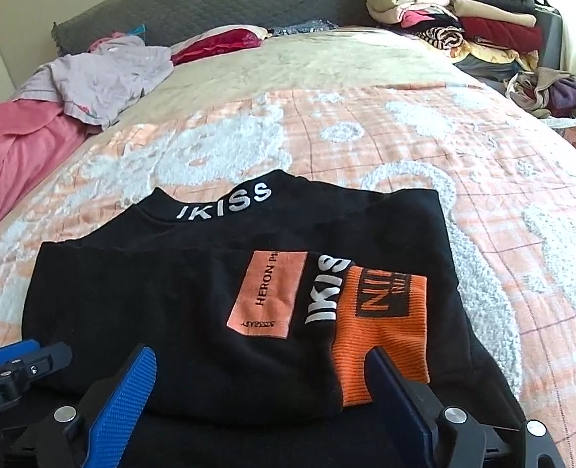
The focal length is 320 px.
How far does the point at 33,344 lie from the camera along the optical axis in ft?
0.606

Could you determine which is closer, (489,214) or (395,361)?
(395,361)

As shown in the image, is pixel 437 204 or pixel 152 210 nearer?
pixel 437 204

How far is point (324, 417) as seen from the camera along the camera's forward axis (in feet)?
0.464

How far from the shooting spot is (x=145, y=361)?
0.102 metres

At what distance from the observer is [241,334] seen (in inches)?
7.18

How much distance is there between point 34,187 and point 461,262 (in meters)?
0.806

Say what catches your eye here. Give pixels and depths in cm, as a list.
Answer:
- orange-and-white fleecy blanket [519, 177]: 29.1 cm

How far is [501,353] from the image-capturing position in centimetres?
15.4

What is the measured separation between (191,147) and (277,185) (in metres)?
0.218

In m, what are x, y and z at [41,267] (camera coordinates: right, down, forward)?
(-0.245, 0.027, 0.244)

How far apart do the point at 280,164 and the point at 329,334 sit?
24.2 cm

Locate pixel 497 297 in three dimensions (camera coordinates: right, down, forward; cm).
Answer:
(14.8, 3.9, 18.4)

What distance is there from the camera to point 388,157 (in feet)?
1.128

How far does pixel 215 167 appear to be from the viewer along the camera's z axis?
0.386 m

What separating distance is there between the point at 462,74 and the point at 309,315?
782mm

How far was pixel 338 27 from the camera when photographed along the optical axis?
4.671 ft

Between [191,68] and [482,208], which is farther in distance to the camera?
[191,68]
